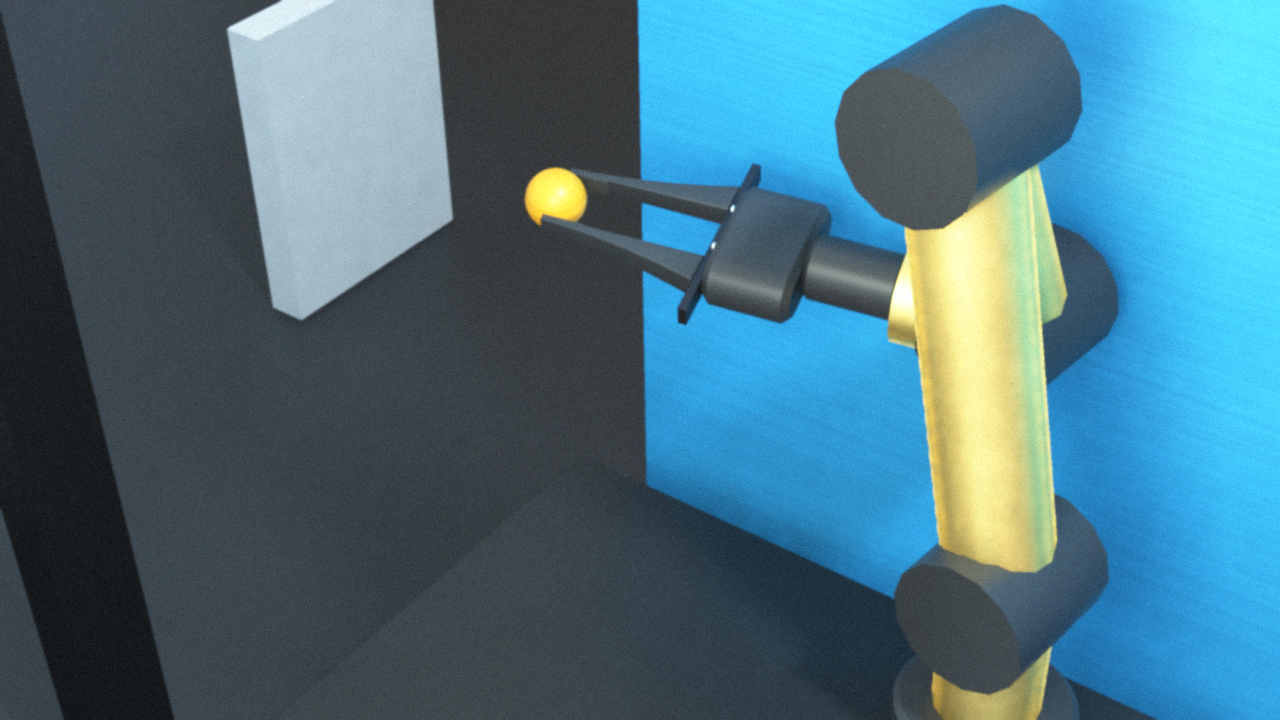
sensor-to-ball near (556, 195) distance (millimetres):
1151
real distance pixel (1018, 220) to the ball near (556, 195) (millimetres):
345
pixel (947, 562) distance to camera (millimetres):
1003
